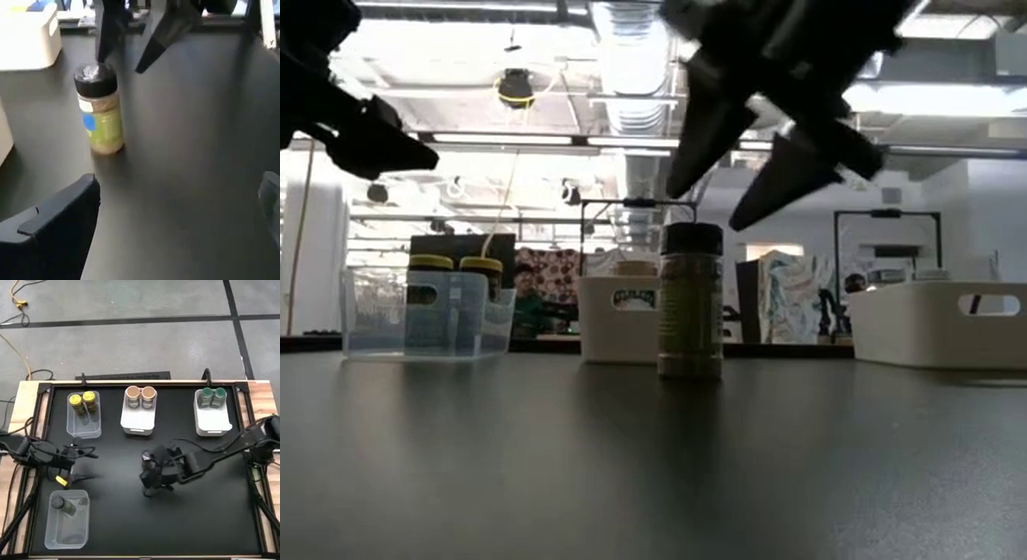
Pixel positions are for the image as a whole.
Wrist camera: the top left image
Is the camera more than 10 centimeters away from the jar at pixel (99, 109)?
Yes

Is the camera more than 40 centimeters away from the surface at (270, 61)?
Yes

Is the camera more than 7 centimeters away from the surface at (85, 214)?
Yes

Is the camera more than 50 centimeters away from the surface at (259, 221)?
No

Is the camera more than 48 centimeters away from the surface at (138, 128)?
No

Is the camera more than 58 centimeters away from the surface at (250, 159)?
No

